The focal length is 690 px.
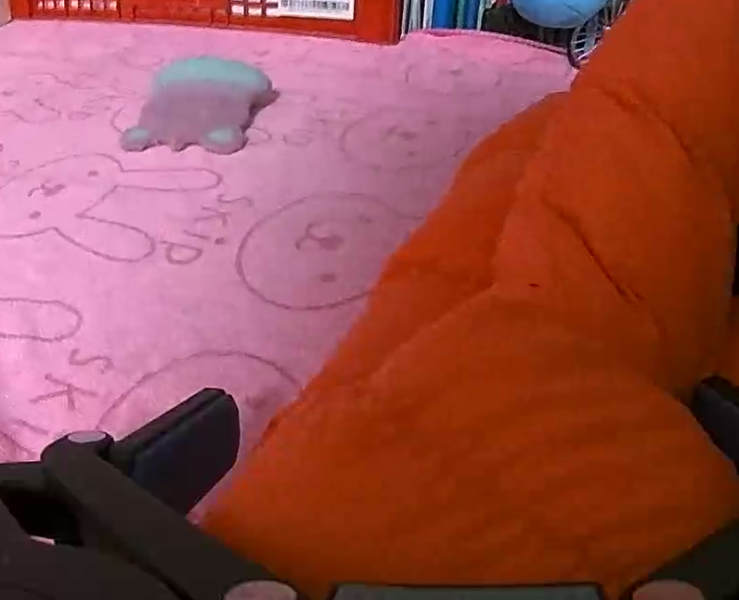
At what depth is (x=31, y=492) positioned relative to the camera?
8.8 centimetres

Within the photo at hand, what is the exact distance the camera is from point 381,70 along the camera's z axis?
15.88 inches

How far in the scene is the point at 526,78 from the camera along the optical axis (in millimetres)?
399

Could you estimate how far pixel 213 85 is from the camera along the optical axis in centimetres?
32.9

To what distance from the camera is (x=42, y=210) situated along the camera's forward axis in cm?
26.7

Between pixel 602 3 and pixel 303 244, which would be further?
pixel 602 3

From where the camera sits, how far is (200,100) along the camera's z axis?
0.324 metres

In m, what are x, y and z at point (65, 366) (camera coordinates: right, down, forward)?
(-0.093, 0.022, 0.196)

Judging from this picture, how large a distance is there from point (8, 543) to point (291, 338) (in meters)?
0.142

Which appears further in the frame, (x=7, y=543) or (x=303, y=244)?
(x=303, y=244)

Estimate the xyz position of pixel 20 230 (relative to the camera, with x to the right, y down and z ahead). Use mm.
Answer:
(-142, -25, 254)

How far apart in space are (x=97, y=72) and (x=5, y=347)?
261mm

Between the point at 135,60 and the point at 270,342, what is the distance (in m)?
0.295

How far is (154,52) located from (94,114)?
10.7 cm

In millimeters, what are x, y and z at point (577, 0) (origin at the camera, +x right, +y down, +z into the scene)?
(124, -183, 380)

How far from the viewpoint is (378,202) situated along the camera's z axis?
27.4 cm

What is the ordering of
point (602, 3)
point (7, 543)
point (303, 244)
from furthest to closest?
point (602, 3) > point (303, 244) > point (7, 543)

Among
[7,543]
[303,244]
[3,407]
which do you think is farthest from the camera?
[303,244]

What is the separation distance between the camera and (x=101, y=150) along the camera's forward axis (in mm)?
311

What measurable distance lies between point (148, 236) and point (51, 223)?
0.047 meters

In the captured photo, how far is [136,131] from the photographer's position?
314 millimetres

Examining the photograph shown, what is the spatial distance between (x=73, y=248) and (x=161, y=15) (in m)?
0.325

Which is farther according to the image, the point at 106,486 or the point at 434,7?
the point at 434,7
